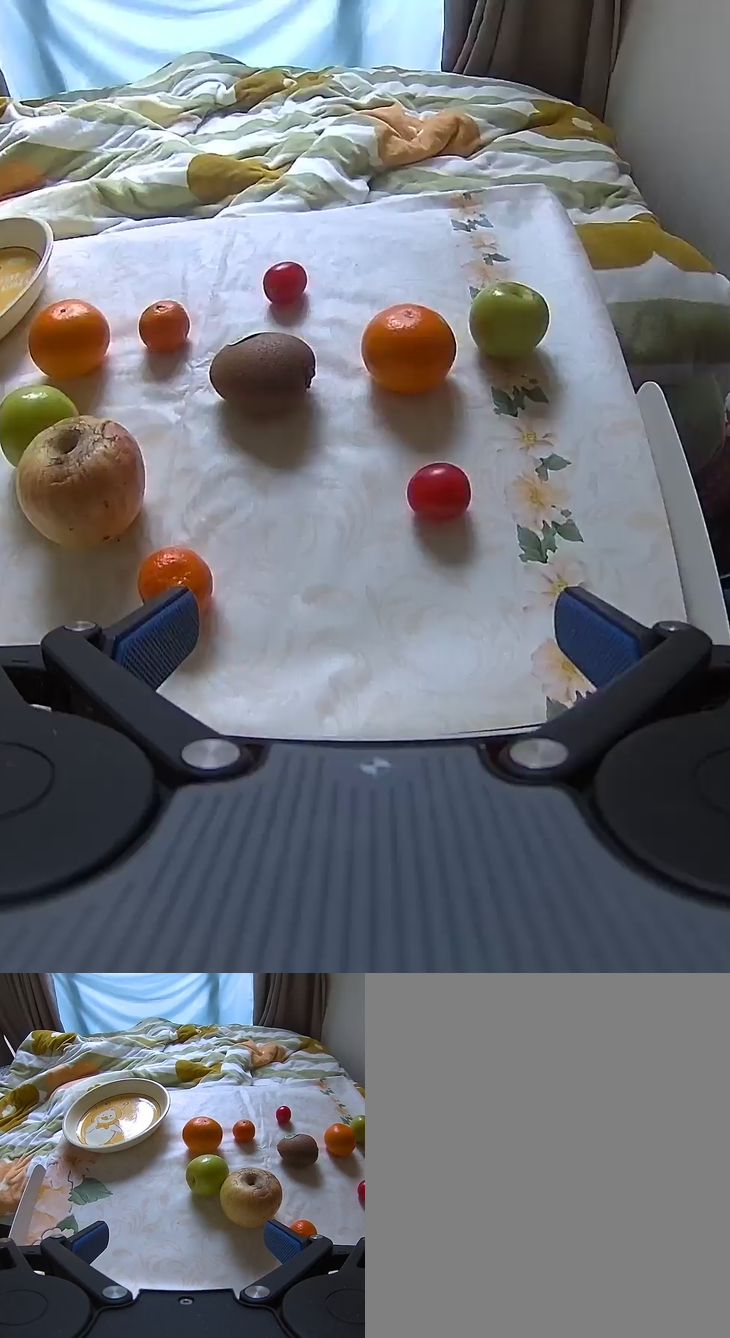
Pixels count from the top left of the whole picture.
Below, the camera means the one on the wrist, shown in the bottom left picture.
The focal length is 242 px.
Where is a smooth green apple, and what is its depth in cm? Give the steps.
Location: (206, 1175)
Endpoints: (207, 1154), (207, 1195)
Span in the image = 1195 - 1154 = 41 px
Real span ≈ 5.0 cm
Depth = focal length * real span / span in the image = 242 * 5.0 / 41 = 29.5 cm
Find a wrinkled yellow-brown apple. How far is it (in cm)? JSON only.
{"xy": [251, 1197], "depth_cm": 24.0}
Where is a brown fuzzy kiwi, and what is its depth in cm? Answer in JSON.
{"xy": [298, 1149], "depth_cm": 31.3}
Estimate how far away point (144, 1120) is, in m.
0.407
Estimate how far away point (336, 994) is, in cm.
85.8
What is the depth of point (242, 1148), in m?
0.361
